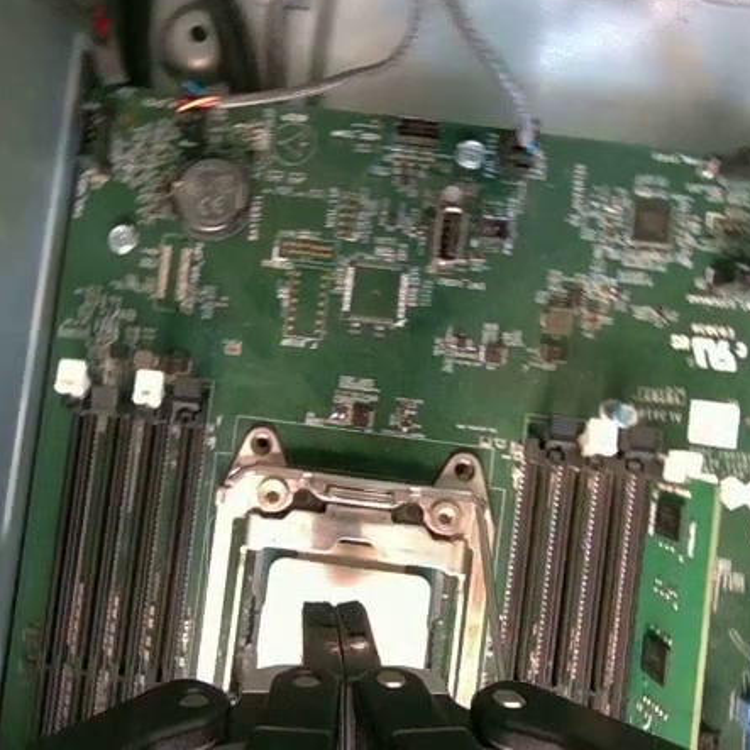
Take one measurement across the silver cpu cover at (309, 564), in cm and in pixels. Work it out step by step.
True size ≈ 7.5 cm
Edges: (211, 553), (485, 584)
Size in pixels = √((485 − 211)² + (584 − 553)²) = 276 px
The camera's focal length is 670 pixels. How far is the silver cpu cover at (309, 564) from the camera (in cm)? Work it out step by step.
Depth = focal length × true size ÷ size in pixels = 670 × 7.5 ÷ 276 = 18.2 cm
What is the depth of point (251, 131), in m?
0.191
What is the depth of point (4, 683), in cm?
18.6
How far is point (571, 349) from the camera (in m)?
0.185
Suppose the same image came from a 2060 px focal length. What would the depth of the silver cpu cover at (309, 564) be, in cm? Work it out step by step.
Depth = focal length × true size ÷ size in pixels = 2060 × 7.5 ÷ 276 = 56.0 cm
